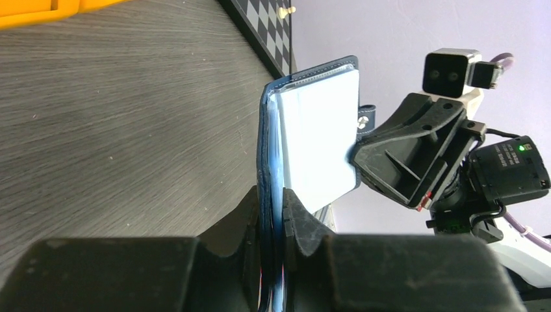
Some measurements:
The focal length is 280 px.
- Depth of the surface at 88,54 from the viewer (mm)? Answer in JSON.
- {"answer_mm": 203}
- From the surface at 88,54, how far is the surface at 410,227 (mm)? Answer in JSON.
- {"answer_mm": 851}
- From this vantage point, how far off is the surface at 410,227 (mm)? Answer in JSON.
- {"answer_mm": 809}
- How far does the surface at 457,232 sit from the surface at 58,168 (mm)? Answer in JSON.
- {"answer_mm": 388}
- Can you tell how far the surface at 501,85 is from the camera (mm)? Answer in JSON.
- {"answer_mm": 630}
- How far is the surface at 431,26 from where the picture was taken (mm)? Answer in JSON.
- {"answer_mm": 625}
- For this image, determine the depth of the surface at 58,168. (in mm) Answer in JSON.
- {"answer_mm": 175}
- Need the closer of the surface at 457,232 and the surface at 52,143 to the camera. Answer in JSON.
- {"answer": "surface at 52,143"}
